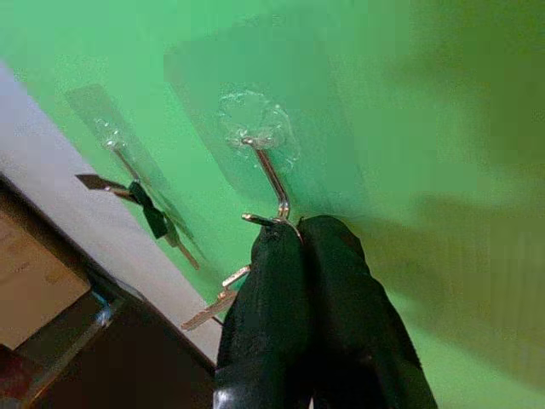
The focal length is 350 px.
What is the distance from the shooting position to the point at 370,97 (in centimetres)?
6.7

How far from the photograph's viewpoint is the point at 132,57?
103mm

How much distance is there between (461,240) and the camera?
0.258 feet

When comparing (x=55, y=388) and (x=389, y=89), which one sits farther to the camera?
(x=55, y=388)

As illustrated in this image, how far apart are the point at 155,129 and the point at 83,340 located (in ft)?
1.95

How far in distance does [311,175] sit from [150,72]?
0.06m

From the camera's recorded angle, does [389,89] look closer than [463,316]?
Yes

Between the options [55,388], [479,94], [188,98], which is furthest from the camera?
[55,388]

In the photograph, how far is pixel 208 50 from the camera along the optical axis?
0.273ft

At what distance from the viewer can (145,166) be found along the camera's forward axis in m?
0.16

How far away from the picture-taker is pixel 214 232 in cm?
17.0

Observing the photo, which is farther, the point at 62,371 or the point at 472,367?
the point at 62,371

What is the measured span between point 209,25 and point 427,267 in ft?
0.27

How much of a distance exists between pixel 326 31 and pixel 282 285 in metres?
0.05

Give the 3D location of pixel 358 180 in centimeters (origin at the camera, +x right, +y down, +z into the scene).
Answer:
(2.1, -0.5, 8.3)

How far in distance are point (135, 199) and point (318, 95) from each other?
0.13 metres

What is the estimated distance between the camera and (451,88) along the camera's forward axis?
57mm

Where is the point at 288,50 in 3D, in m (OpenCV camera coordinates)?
(0.003, -0.030, 0.070)

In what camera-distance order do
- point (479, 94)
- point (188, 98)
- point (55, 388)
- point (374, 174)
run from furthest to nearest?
point (55, 388) > point (188, 98) > point (374, 174) > point (479, 94)

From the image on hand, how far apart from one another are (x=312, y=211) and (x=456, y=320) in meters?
0.05

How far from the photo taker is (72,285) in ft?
2.12

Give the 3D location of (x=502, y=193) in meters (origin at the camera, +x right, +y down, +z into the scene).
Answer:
(0.044, -0.001, 0.065)

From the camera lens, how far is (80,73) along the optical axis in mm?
133
